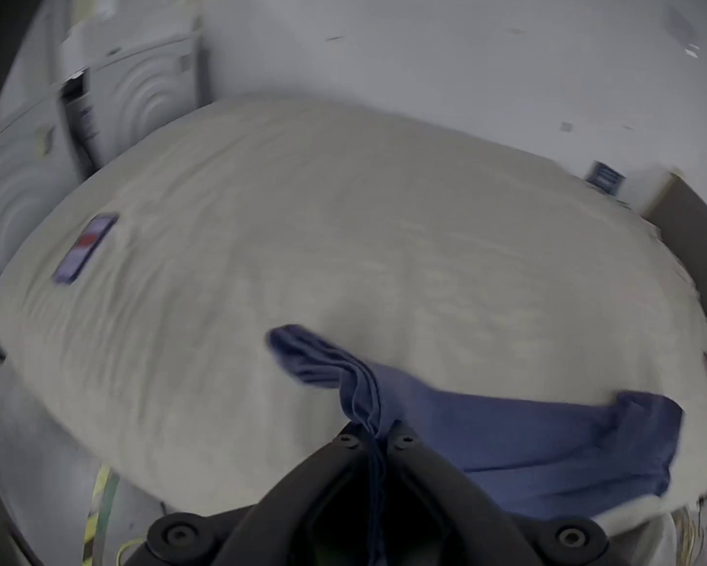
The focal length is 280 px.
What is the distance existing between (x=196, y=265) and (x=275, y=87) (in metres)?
0.927

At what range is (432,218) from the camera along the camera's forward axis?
0.457 meters

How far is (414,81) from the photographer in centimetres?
76.8

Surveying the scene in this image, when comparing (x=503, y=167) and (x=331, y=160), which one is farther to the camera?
(x=503, y=167)

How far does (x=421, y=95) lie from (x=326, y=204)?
0.668 meters

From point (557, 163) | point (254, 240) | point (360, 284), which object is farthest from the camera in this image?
point (557, 163)

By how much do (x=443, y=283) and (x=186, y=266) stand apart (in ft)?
1.181

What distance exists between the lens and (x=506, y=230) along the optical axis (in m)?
0.467

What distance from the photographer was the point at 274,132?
2.135ft

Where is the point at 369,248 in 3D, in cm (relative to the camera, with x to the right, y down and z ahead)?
(2.3, -4.9, 39.2)

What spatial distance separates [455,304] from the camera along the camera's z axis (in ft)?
1.117

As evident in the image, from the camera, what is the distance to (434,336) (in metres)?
0.308

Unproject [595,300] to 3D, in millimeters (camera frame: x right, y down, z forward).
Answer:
(453, 24, 385)

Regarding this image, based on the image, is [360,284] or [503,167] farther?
[503,167]

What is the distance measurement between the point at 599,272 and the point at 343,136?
693 mm

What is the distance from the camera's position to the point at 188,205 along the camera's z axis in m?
0.445

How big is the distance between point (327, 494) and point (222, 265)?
34.7cm

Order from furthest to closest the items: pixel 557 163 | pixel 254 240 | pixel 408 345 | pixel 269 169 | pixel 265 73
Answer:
pixel 265 73 → pixel 557 163 → pixel 269 169 → pixel 254 240 → pixel 408 345

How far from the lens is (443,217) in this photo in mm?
462

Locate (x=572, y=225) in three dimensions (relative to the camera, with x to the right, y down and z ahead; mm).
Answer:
(538, -154, 533)

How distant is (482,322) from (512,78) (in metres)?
0.880

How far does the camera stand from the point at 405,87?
0.790m
